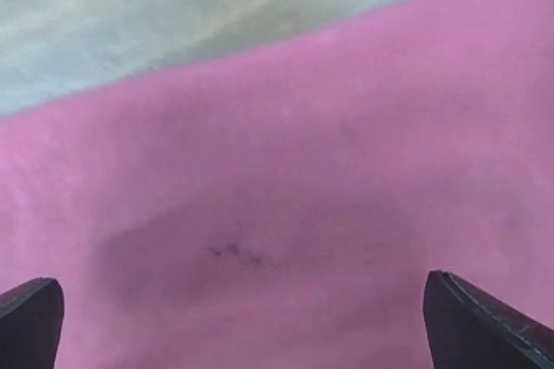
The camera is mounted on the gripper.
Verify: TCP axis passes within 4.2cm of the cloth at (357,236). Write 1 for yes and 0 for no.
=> 1
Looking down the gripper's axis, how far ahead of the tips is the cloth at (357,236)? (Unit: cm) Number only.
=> 2.2
